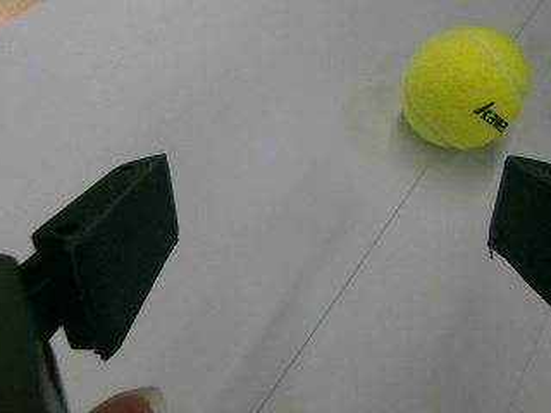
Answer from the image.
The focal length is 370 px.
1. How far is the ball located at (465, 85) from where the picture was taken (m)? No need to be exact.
0.17
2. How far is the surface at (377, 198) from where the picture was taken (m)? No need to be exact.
0.21
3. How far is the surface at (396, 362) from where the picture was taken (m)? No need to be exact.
0.17
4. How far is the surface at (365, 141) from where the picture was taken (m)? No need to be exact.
0.23
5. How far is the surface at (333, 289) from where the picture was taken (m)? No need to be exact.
0.19
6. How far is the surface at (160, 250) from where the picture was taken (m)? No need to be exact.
0.09
